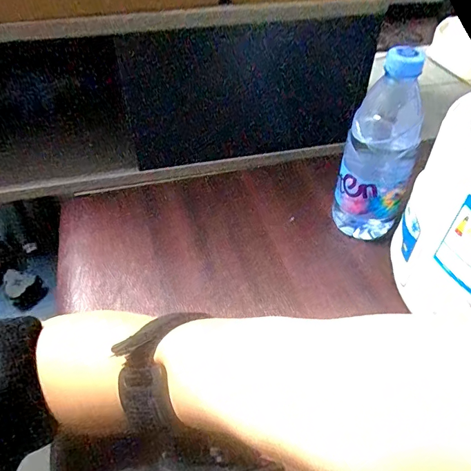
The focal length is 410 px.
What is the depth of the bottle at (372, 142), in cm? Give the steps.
Edges: (405, 45), (359, 240)
Physical size ≈ 20.0 cm
Size in the image = sqrt((405 - 359)^2 + (240 - 45)^2) = 200 px
Depth = focal length * physical size / size in the image = 410 * 20.0 / 200 = 41.0 cm
